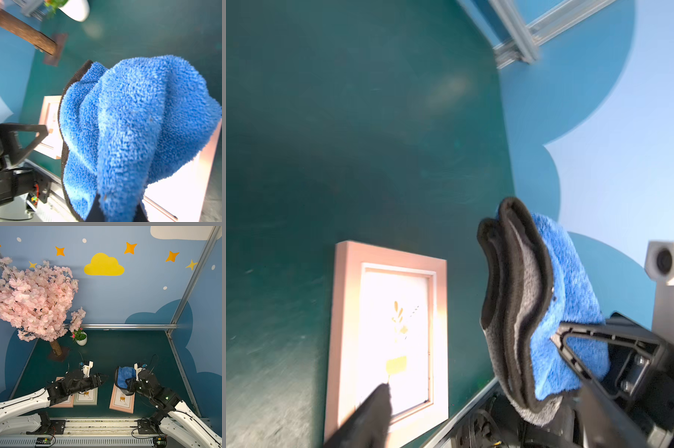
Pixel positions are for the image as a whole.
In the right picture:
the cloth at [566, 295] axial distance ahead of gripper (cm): 9.0
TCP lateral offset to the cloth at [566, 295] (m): 0.062 to the right
